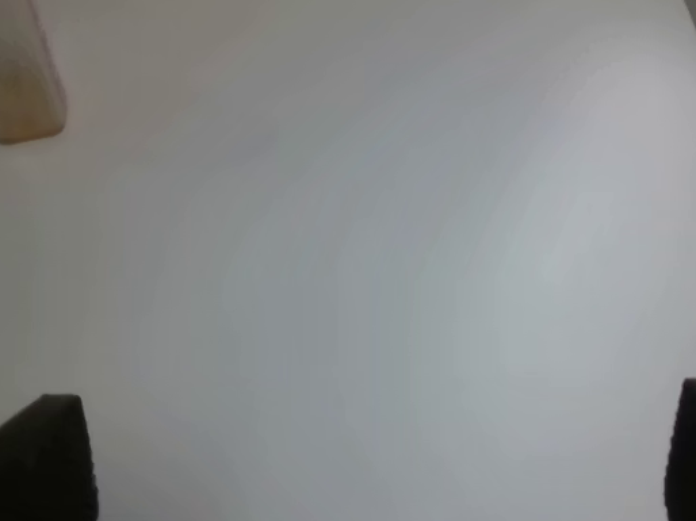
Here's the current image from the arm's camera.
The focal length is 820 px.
Operator: What is the depth value of the spot at (142, 190)? A rough figure will do. Don't use digits.
Robot: Forty-eight centimetres
Operator: how far is it the spot at (190, 424) to the spot at (520, 152)
A rough figure will do. Don't use digits.
Robot: Twenty-eight centimetres
Operator: How far is the spot at (649, 395) located from the spot at (206, 472)? A rough figure will do. Don't use digits.
Robot: Twenty-three centimetres
Operator: how far between the spot at (142, 190) and the spot at (480, 261)
A rough figure will do. Don't use digits.
Robot: Twenty centimetres
Operator: Can you tell if the spot at (520, 152) is closer to the camera than the spot at (649, 395)?
Robot: No
Operator: So which is further, the spot at (236, 248) or the spot at (206, 472)?
Robot: The spot at (236, 248)
Operator: Where along the depth axis is the spot at (480, 261), counting from the camera? A rough figure will do. Don't use digits.
Robot: Forty-eight centimetres
Operator: What depth does the camera see the spot at (190, 424) at? A rough figure will do. Don't use digits.
Robot: Forty centimetres
